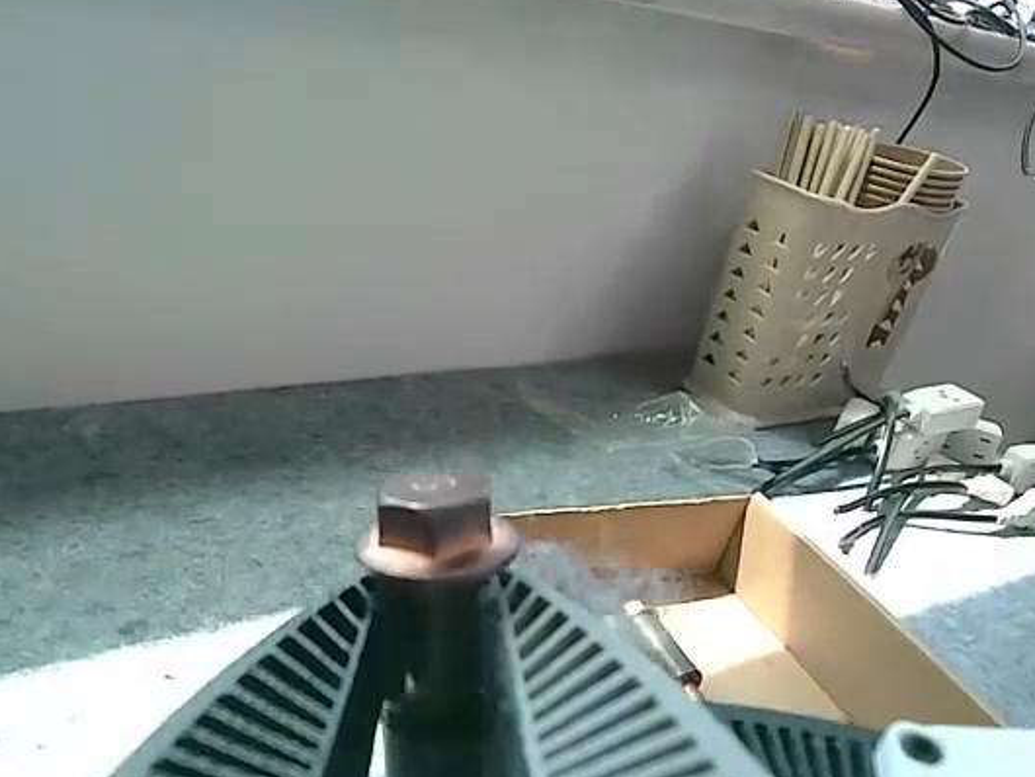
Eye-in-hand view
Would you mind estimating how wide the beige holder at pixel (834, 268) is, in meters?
Just about 0.142 meters.
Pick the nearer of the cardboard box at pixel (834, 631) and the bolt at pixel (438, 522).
The bolt is closest.
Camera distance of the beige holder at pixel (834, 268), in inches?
About 22.6 inches from the camera.
